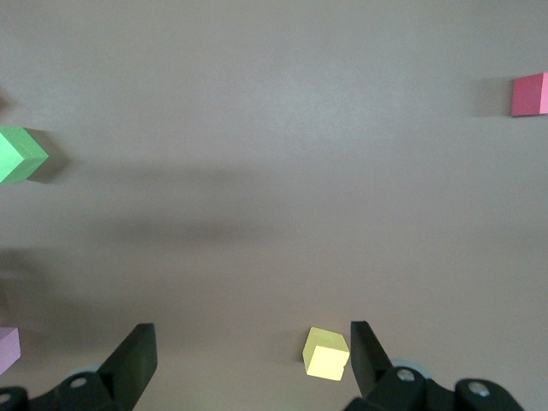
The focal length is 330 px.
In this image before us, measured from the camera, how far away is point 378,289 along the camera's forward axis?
0.61m

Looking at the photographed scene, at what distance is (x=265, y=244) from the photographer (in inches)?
22.89

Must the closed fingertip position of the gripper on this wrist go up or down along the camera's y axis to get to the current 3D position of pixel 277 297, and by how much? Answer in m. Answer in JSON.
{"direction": "down", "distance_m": 0.106}

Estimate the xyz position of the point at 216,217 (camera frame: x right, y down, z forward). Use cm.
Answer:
(-10.2, 1.9, 56.9)

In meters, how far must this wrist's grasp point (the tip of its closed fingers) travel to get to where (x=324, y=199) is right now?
0.42

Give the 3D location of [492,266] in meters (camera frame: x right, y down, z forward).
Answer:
(0.401, 0.111, 0.607)

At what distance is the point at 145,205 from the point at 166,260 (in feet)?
0.34

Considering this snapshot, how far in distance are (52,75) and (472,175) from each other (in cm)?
70.7

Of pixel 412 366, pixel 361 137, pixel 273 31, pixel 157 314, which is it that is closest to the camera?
pixel 273 31

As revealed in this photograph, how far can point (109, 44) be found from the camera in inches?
19.89

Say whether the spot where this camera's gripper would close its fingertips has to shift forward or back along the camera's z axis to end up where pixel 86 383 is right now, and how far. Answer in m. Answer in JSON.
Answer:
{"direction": "back", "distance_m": 0.062}

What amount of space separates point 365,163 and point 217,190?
254mm

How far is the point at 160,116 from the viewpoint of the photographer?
0.53m

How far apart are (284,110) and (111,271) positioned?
0.41 metres

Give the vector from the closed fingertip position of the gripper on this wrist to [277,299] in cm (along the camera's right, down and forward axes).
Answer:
(1.4, 10.9, 44.1)

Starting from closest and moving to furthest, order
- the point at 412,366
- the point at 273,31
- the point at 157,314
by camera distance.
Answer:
the point at 273,31 → the point at 157,314 → the point at 412,366

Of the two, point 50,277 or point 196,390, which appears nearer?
point 50,277

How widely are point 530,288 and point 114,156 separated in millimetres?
786

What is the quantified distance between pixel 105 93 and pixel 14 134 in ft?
0.48

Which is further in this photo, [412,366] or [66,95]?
[412,366]

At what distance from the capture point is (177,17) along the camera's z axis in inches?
19.74

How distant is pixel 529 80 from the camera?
1.673 feet

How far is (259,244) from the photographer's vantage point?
58.1 cm

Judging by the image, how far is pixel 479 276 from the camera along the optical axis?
610 millimetres

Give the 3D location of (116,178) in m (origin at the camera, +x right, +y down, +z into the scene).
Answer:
(-0.265, -0.047, 0.548)

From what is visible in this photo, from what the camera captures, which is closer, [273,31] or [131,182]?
[273,31]

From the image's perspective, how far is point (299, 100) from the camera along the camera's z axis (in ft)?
1.75
